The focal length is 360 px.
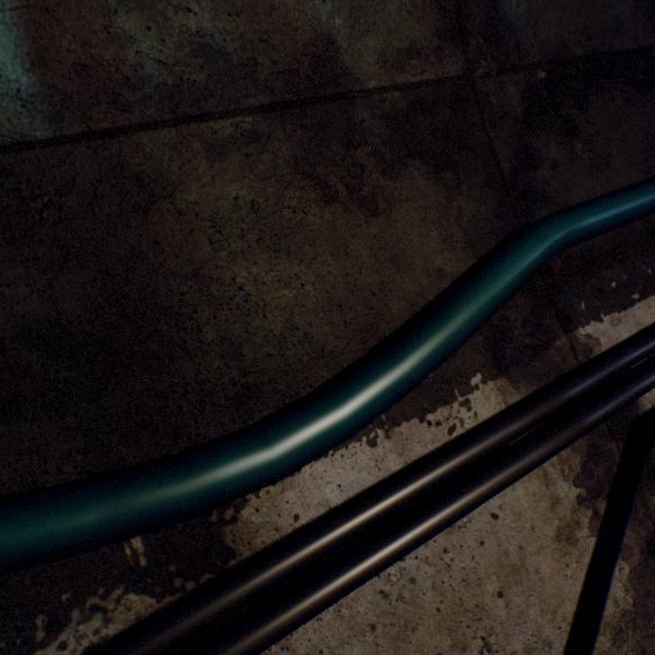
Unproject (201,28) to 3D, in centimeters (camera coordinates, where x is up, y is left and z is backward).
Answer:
(77, 32, -90)

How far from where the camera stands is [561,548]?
1.11 meters

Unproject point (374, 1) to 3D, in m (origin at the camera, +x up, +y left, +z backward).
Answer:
(0.99, -0.14, -1.07)

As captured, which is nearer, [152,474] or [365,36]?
[152,474]

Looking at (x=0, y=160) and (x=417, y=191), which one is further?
(x=417, y=191)

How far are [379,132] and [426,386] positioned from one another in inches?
31.3

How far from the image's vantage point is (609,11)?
145 cm

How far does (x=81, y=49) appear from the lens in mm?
811

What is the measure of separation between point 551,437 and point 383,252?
0.73 metres

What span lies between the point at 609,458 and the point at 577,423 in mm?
288

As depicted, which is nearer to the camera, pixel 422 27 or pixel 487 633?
pixel 487 633

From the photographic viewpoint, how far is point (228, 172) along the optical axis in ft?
3.10

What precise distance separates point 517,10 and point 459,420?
1.47 metres

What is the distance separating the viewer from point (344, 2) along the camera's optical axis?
1.03 metres

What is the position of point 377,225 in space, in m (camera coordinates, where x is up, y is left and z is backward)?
(0.31, -0.15, -1.08)

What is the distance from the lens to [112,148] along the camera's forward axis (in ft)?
2.79

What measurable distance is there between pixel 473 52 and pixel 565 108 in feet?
1.52

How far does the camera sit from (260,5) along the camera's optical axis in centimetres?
95

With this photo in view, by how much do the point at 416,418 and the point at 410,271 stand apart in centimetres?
44

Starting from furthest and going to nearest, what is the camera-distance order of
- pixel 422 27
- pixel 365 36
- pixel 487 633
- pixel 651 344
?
pixel 651 344 > pixel 422 27 > pixel 365 36 > pixel 487 633

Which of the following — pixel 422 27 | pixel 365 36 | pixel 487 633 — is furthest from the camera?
pixel 422 27

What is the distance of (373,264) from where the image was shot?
1.07 metres

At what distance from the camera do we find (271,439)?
30.6 inches
